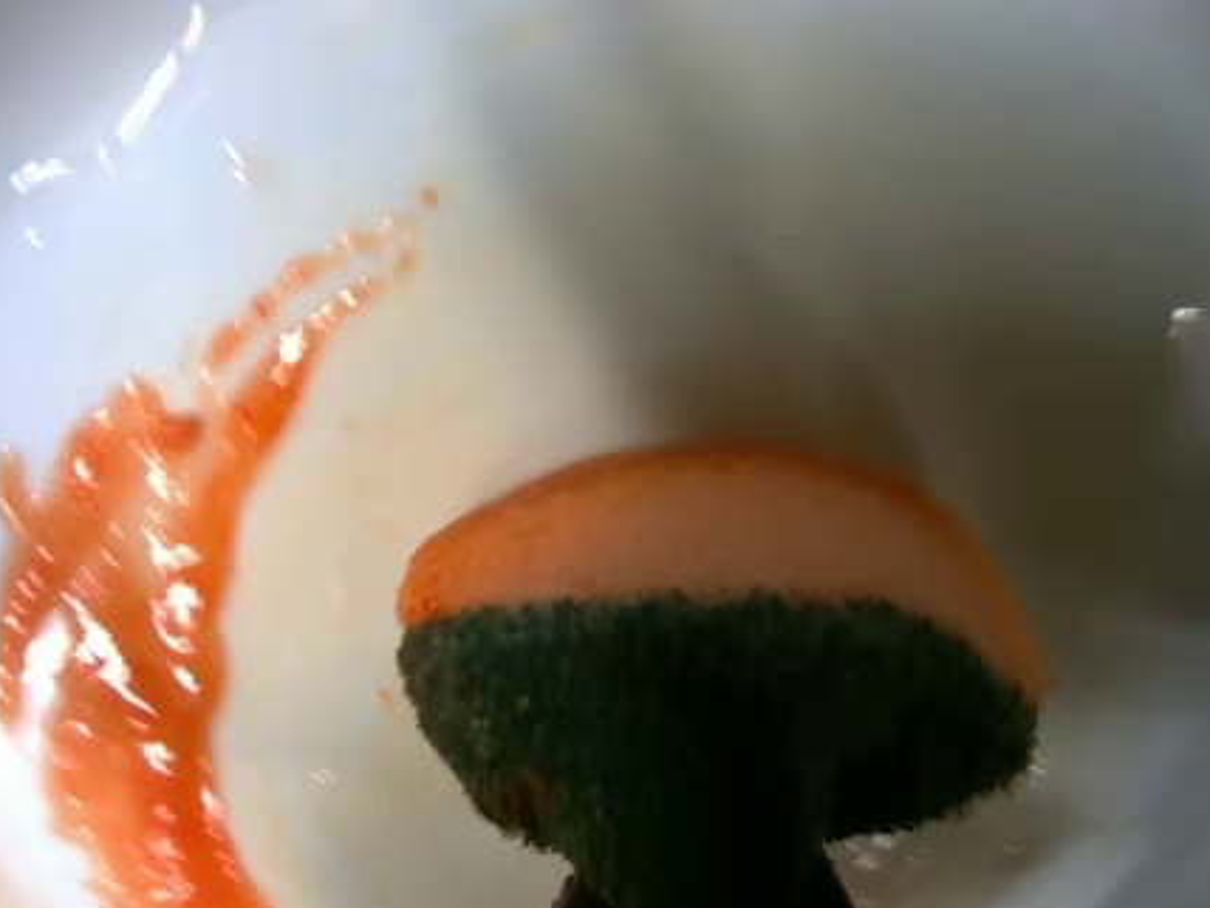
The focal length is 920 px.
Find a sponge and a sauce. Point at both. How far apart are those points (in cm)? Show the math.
Sponge: pixel (719, 652), depth ≈ 7.4 cm
Sauce: pixel (117, 561), depth ≈ 8.2 cm
Offset in the image plane ≈ 5.4 cm
Depth offset = 8.2 - 7.4 = 0.8 cm
Total distance = sqrt(offset in the image plane^2 + depth offset^2) = sqrt(5.4^2 + 0.8^2) = 5.5 cm
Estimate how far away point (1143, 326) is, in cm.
9.4
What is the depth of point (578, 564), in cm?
8.0
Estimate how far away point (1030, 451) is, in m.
0.098
